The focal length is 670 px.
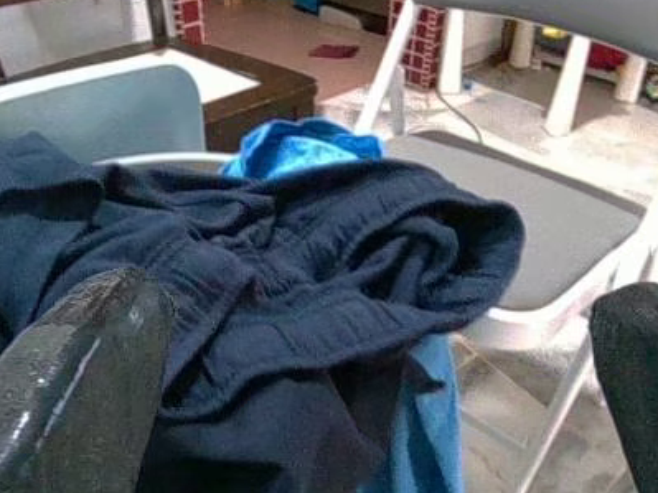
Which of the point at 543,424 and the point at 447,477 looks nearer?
the point at 447,477

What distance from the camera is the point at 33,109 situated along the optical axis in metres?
0.514

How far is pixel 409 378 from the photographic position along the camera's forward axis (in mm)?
327

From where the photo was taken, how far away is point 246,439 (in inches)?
9.81

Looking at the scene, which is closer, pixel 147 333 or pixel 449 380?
pixel 147 333

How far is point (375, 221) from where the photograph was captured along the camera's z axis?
38.6 centimetres

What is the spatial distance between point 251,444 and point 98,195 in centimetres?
15.3

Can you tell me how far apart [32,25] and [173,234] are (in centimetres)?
108.6

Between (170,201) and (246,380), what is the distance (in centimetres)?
19.1

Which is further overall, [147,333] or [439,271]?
[439,271]

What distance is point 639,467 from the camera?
0.291 ft

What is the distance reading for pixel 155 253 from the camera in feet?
0.975

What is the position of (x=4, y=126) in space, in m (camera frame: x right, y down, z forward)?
(-0.240, -0.088, 0.500)

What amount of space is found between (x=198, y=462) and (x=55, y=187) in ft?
0.494

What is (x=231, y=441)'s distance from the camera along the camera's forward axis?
9.76 inches

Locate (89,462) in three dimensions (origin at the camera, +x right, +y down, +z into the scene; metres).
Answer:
(-0.026, 0.023, 0.071)

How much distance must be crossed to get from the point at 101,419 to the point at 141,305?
1.9 centimetres

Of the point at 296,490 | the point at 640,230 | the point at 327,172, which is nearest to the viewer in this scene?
the point at 296,490

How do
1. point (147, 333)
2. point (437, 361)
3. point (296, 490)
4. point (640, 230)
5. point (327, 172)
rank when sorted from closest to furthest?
point (147, 333), point (296, 490), point (437, 361), point (327, 172), point (640, 230)

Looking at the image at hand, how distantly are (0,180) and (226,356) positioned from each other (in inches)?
5.31

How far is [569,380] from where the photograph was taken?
2.548 ft

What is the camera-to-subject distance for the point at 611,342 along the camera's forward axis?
9.7 cm

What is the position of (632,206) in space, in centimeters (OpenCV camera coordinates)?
(38.5, -4.9, 85.0)
